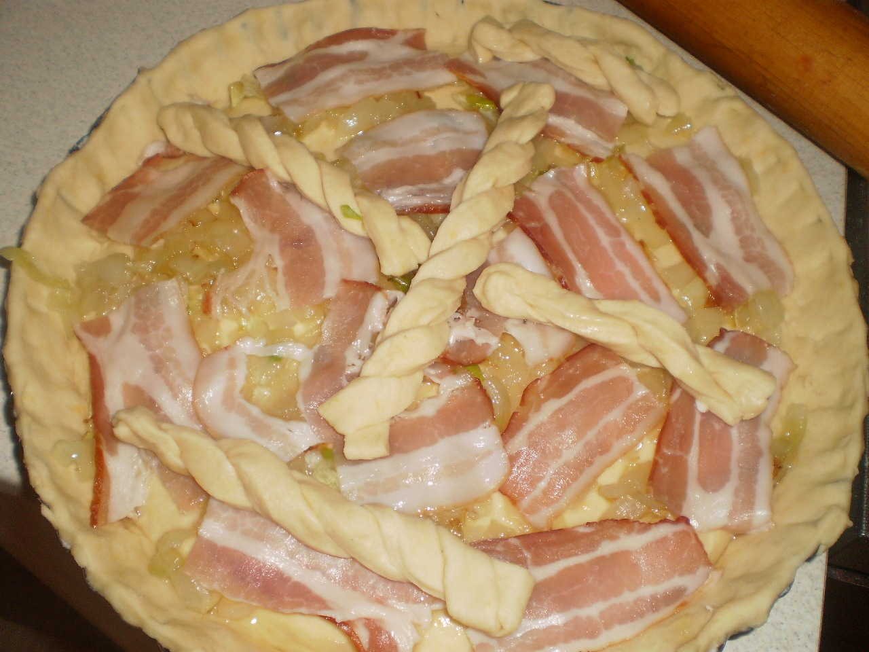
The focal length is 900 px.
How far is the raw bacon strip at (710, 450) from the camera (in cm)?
30.8
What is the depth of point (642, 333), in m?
0.298
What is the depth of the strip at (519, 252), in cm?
32.8
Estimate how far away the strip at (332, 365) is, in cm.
31.7
